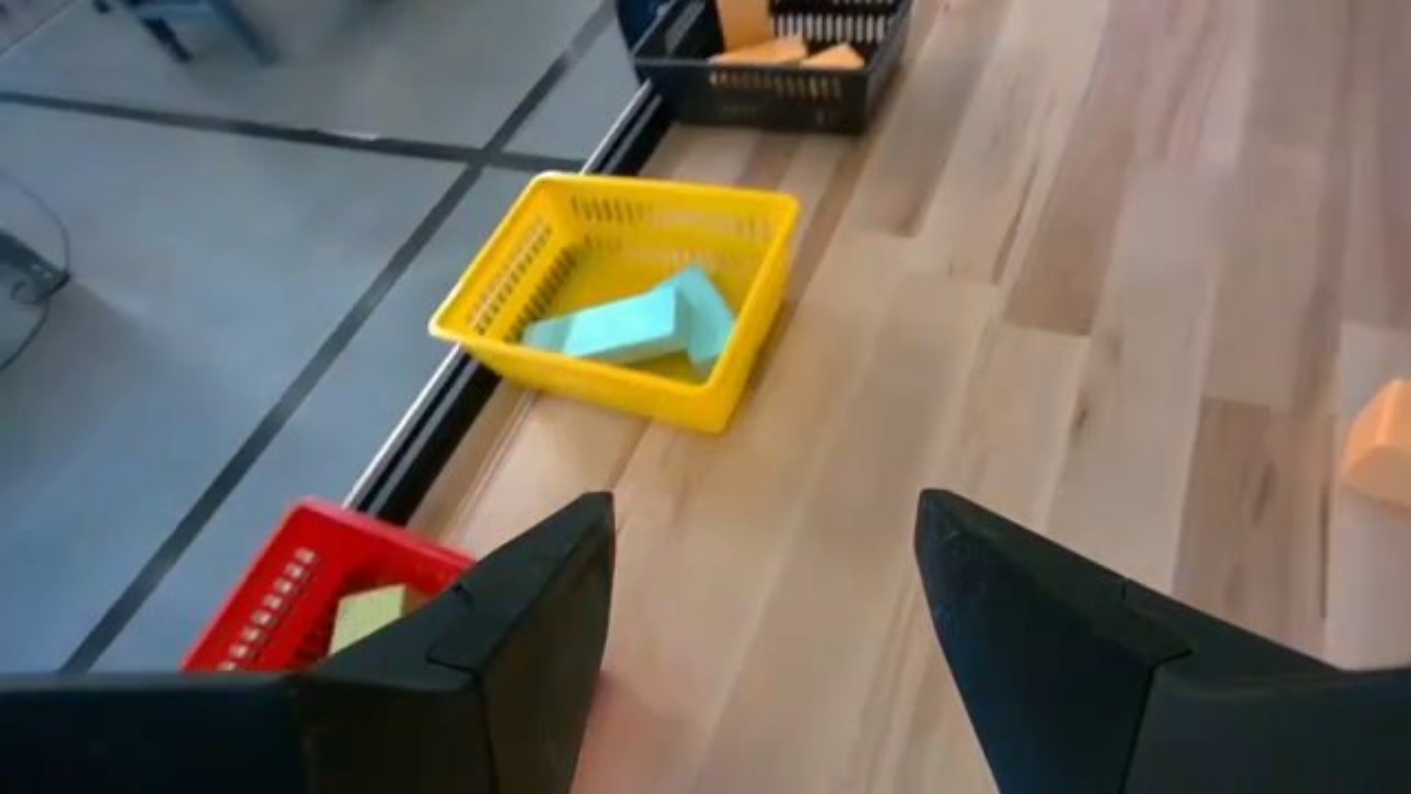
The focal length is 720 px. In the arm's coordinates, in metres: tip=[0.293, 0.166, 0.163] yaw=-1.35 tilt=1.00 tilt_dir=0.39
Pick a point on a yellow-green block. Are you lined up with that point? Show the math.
Yellow-green block: at (369, 607)
Going straight down, the gripper lands at: (870, 748)
Gap right in the image ≈ -0.193 m
Gap up in the image ≈ 0.056 m
Image right, in the arm's axes = (cos(yaw), sin(yaw)) = (cos(-1.35), sin(-1.35)) = (0.219, -0.976)
Image up, in the arm's axes = (-sin(yaw), cos(yaw)) = (0.976, 0.219)
Move = gap right × image right + gap up × image up = -0.193 × (0.219, -0.976) + 0.056 × (0.976, 0.219) = (0.012, 0.201) m
Target = tip + move = (0.293, 0.166) + (0.012, 0.201) = (0.305, 0.367) m
Distance to move = √(0.012² + 0.201²) = 0.201 m
Lined up (within 0.02 m)? 0.201 ≥ 0.02, so no
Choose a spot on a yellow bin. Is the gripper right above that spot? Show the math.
Yellow bin: at (596, 239)
Going straight down, the gripper lands at: (870, 748)
Gap right in the image ≈ -0.117 m
Gap up in the image ≈ 0.264 m
Image right, in the arm's axes = (cos(yaw), sin(yaw)) = (cos(-1.35), sin(-1.35)) = (0.219, -0.976)
Image up, in the arm's axes = (-sin(yaw), cos(yaw)) = (0.976, 0.219)
Move = gap right × image right + gap up × image up = -0.117 × (0.219, -0.976) + 0.264 × (0.976, 0.219) = (0.232, 0.172) m
Target = tip + move = (0.293, 0.166) + (0.232, 0.172) = (0.525, 0.338) m
Distance to move = √(0.232² + 0.172²) = 0.289 m
Lined up (within 0.02 m)? 0.289 ≥ 0.02, so no
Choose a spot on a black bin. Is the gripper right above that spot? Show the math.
Black bin: at (772, 98)
Going straight down, the gripper lands at: (870, 748)
Gap right in the image ≈ -0.009 m
Gap up in the image ≈ 0.342 m
Image right, in the arm's axes = (cos(yaw), sin(yaw)) = (cos(-1.35), sin(-1.35)) = (0.219, -0.976)
Image up, in the arm's axes = (-sin(yaw), cos(yaw)) = (0.976, 0.219)
Move = gap right × image right + gap up × image up = -0.009 × (0.219, -0.976) + 0.342 × (0.976, 0.219) = (0.332, 0.084) m
Target = tip + move = (0.293, 0.166) + (0.332, 0.084) = (0.625, 0.250) m
Distance to move = √(0.332² + 0.084²) = 0.342 m
Lined up (within 0.02 m)? 0.342 ≥ 0.02, so no
